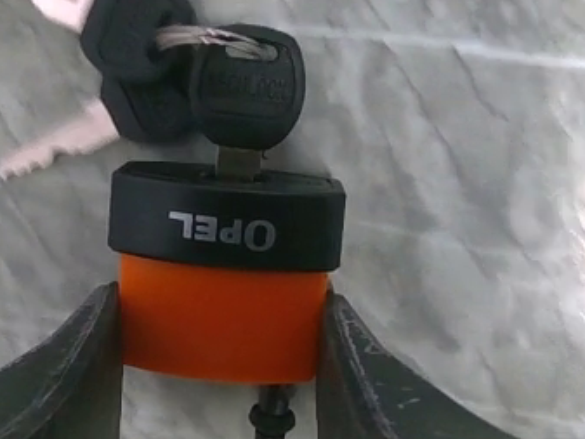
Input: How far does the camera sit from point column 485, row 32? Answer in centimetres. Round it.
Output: Around 14 cm.
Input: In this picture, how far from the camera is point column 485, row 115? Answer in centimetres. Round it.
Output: It's roughly 14 cm from the lens.
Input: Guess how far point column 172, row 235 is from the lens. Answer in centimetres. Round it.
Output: I'd say 13 cm.
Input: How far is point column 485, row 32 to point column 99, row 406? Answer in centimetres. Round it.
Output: That's roughly 11 cm.
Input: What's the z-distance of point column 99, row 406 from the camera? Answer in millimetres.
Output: Looks like 83 mm.
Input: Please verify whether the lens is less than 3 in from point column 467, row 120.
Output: No.
